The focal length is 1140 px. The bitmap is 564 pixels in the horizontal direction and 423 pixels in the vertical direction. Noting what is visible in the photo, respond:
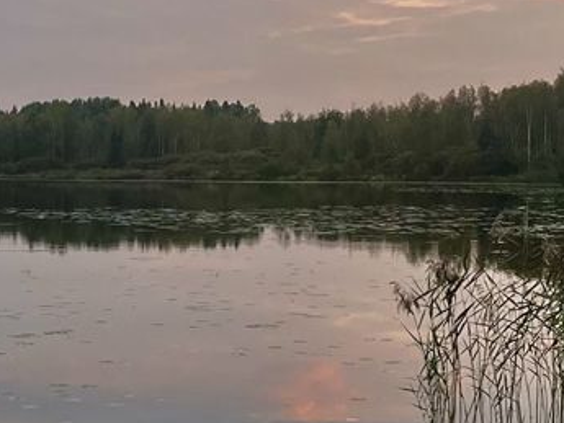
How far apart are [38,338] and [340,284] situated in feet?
29.6

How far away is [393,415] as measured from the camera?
12604 millimetres

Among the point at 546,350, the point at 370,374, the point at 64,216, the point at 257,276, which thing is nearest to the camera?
the point at 546,350

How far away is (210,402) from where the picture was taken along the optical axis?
12.9 m

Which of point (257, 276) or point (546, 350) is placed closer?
point (546, 350)

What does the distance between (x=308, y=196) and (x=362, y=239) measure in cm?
3878

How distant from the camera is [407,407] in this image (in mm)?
12994

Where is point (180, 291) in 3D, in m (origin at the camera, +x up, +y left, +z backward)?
(-1.65, 2.07, -23.29)

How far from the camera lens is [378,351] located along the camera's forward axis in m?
16.5

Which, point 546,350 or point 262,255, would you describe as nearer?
point 546,350

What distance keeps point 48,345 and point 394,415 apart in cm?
605

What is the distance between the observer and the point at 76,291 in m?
22.9

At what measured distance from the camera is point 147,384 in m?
13.9

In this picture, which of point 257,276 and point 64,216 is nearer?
point 257,276

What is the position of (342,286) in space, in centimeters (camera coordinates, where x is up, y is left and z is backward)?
(-159, -123, -2423)

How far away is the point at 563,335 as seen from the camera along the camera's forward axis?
10.5 metres

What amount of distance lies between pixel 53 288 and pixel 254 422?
483 inches

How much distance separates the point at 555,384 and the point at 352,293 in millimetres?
12405

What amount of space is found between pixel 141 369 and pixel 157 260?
15144mm

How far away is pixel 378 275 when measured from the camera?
87.3 ft

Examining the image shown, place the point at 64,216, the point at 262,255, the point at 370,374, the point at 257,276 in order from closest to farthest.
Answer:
1. the point at 370,374
2. the point at 257,276
3. the point at 262,255
4. the point at 64,216

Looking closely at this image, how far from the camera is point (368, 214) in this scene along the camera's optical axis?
173 feet

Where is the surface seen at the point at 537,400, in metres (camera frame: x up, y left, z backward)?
(-2.17, -2.86, -13.46)
